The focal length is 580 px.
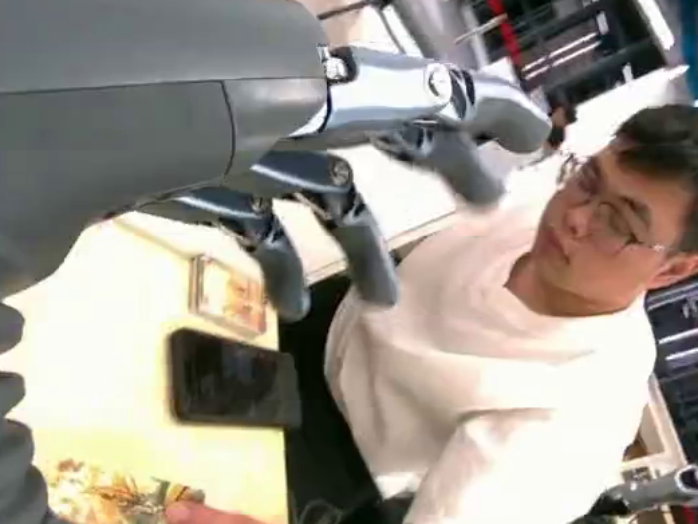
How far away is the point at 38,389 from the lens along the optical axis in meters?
0.390

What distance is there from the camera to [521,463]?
0.506 meters

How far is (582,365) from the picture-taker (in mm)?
540

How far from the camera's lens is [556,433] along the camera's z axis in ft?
1.698

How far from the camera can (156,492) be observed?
0.428 meters

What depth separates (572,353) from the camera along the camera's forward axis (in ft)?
1.789
